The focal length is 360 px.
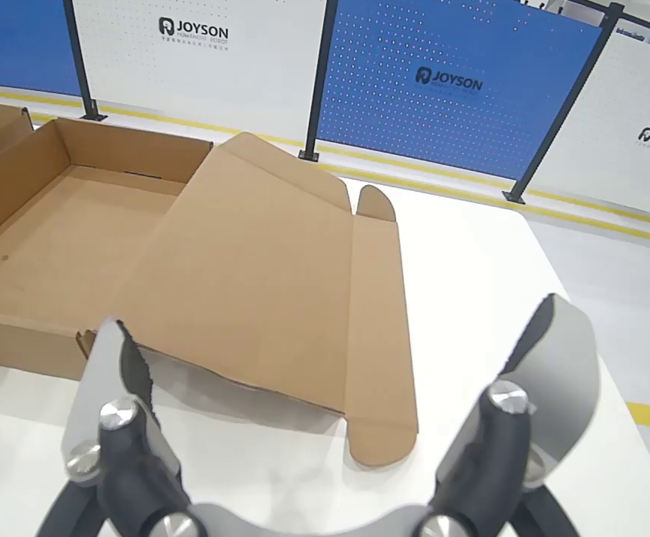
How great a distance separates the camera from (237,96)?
2.361 m

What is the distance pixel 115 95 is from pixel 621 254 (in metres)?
3.393

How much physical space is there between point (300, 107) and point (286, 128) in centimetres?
17.2

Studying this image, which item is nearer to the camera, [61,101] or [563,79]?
[563,79]

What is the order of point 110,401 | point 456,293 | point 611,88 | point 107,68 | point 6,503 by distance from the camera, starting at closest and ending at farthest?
point 110,401 → point 6,503 → point 456,293 → point 611,88 → point 107,68

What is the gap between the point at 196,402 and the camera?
0.281 m

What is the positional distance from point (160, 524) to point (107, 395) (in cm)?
4.2

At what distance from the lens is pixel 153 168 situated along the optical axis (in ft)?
1.631

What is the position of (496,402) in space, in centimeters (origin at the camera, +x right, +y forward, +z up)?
(3.7, 7.4, -2.8)

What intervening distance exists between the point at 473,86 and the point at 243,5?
1.379 metres

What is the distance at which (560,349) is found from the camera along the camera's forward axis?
0.271ft

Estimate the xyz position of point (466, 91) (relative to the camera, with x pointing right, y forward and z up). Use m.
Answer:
(0.839, 2.209, 1.046)

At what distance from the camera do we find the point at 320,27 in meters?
2.074

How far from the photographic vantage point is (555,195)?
104.24 inches

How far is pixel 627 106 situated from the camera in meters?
2.126

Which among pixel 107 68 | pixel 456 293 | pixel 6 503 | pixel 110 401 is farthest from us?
pixel 107 68

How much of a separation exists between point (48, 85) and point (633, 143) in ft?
12.469

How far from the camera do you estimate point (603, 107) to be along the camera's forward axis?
2.152 metres

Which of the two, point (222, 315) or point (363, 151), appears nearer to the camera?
point (222, 315)

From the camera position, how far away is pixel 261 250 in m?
0.367

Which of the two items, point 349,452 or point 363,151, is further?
point 363,151

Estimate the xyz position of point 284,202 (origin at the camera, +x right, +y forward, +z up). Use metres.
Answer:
(-0.049, 0.449, 0.080)

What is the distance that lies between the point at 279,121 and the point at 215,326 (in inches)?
94.75
